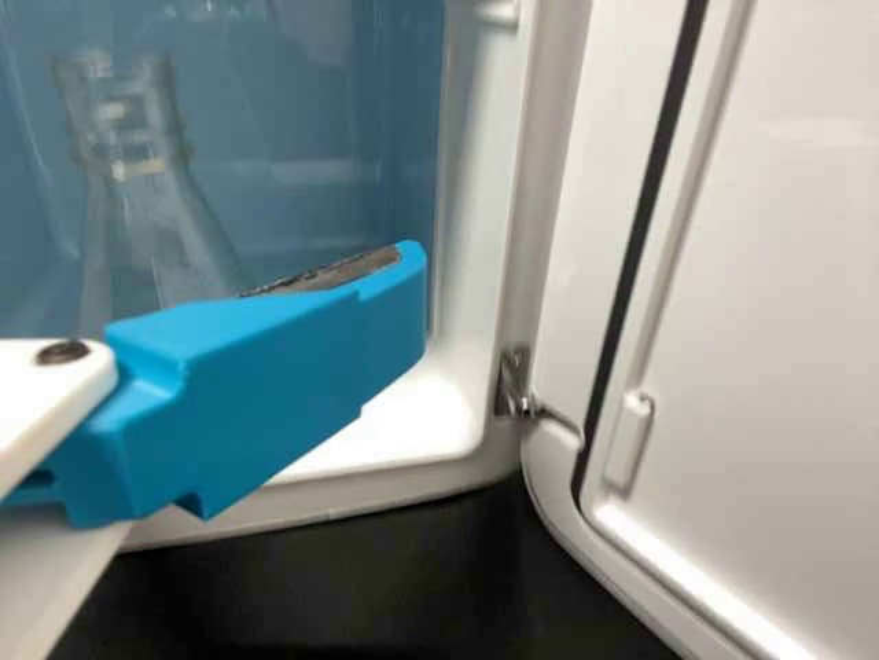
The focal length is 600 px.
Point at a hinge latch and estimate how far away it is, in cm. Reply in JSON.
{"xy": [514, 399], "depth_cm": 22.3}
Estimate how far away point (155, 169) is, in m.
0.21
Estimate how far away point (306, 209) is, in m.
0.39
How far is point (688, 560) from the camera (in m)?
0.19
